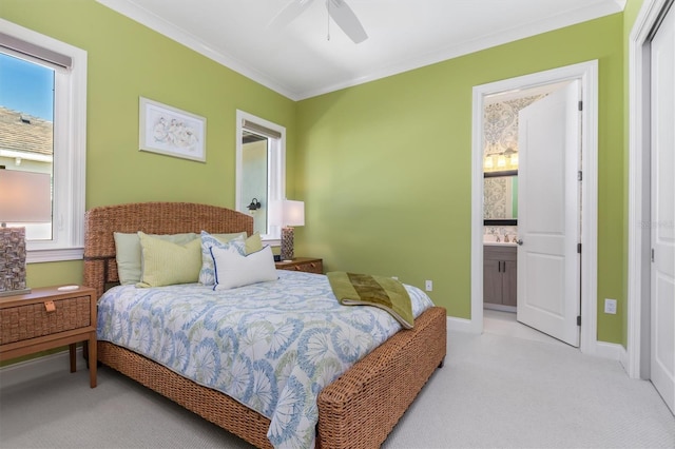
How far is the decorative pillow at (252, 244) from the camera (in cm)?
294.9
